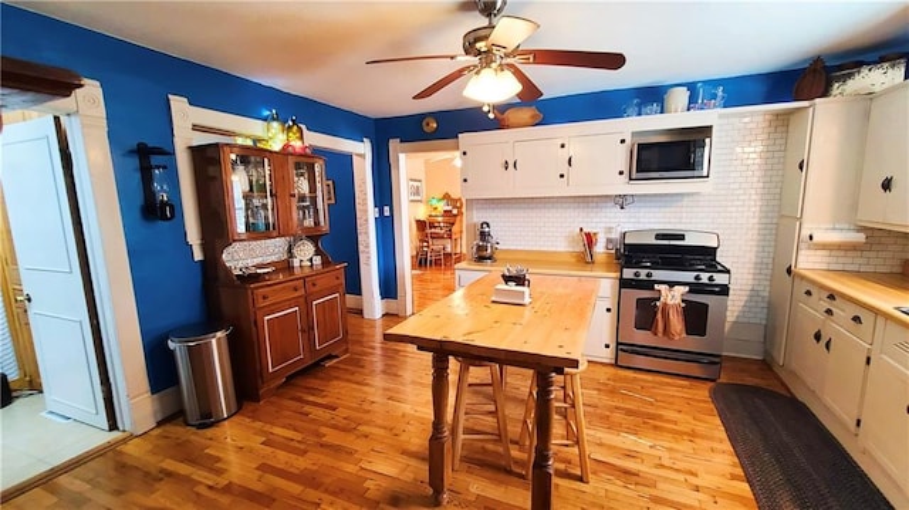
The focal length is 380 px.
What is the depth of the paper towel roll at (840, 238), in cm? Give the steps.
Opposite edges: (807, 237), (866, 237)
Actual span: about 41.7 cm
Apparent span = 866 - 807 = 59 px
Depth = focal length * actual span / apparent span = 380 * 41.7 / 59 = 268.6 cm
